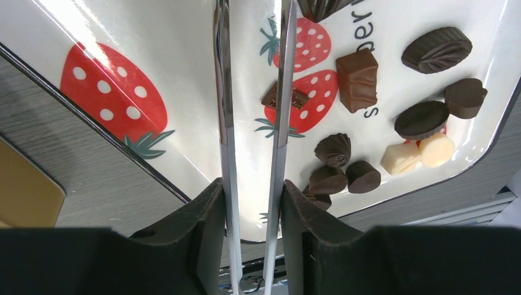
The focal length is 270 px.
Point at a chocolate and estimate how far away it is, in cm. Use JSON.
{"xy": [357, 66], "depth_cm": 15.5}
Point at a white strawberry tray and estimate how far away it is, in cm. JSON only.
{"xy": [144, 89], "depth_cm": 15.3}
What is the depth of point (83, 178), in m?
0.20
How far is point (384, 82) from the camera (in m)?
0.18
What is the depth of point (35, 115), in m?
0.16
